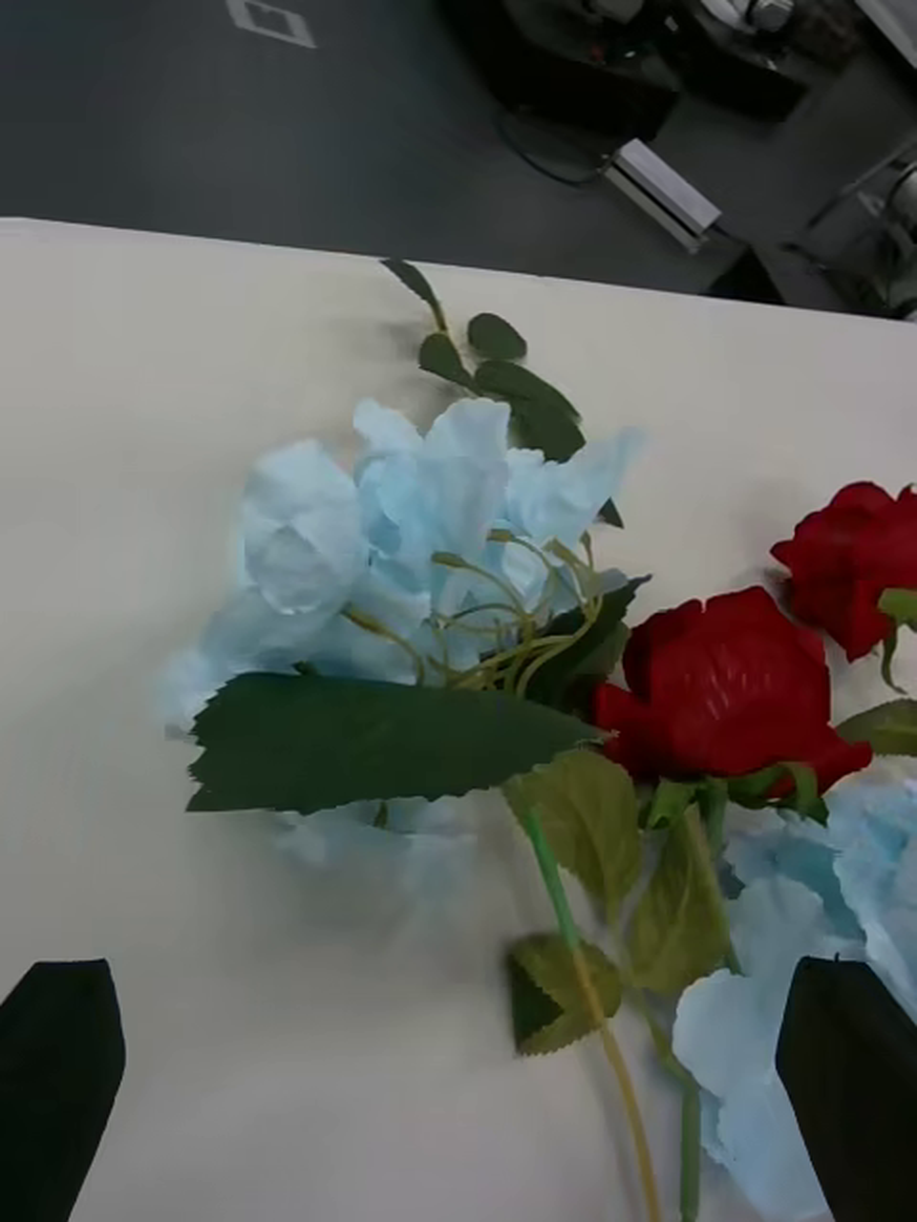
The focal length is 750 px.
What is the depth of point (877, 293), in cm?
208.5
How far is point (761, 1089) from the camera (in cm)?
20.4
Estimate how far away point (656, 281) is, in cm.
218.7
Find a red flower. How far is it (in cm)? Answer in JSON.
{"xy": [730, 686], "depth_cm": 23.4}
